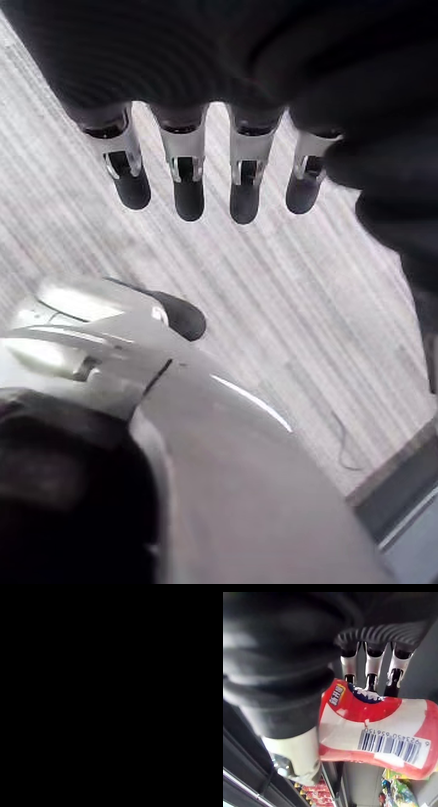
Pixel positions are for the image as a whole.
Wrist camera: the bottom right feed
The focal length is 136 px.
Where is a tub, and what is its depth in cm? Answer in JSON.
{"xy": [385, 735], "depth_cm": 9.3}
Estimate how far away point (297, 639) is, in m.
0.045
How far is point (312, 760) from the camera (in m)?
0.082
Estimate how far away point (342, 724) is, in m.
0.096
